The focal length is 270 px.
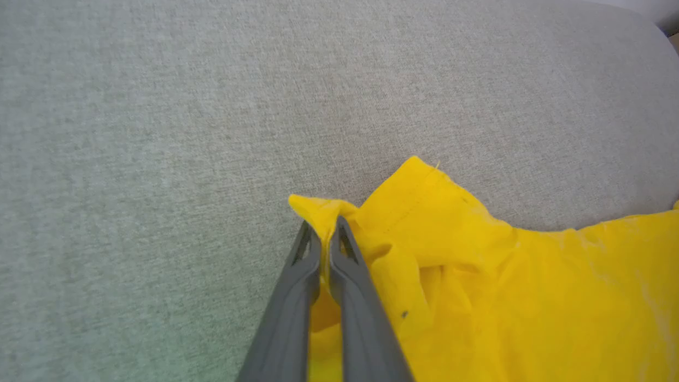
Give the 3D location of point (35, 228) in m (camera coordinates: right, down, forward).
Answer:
(-0.108, 0.014, 0.089)

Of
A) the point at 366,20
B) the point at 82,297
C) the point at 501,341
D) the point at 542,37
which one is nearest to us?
the point at 82,297

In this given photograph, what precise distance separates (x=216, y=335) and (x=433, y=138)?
142 millimetres

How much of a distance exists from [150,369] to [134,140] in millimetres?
85

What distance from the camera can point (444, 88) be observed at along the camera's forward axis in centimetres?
16.7

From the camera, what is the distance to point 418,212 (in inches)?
5.16

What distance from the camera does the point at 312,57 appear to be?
0.144m

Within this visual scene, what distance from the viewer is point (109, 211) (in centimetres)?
9.7

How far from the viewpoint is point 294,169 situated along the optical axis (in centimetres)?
12.6

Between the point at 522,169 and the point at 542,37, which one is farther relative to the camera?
the point at 542,37

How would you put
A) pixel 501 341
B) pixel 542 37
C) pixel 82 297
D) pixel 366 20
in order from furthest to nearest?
pixel 542 37
pixel 366 20
pixel 501 341
pixel 82 297

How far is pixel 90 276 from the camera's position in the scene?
0.299ft

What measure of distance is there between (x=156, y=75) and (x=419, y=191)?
133mm

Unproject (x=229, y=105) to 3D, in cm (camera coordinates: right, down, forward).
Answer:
(-5.1, -4.0, 12.2)

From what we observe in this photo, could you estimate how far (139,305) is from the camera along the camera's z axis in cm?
9.4

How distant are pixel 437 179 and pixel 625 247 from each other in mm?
151

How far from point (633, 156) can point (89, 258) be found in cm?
34.8

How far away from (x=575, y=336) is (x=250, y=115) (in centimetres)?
21.0

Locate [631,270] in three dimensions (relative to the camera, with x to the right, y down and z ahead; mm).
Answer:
(193, 53, 172)

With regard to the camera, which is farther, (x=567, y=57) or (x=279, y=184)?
(x=567, y=57)

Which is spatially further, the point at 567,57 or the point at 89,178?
the point at 567,57

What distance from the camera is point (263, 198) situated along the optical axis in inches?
4.61

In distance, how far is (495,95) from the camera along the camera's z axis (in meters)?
0.179
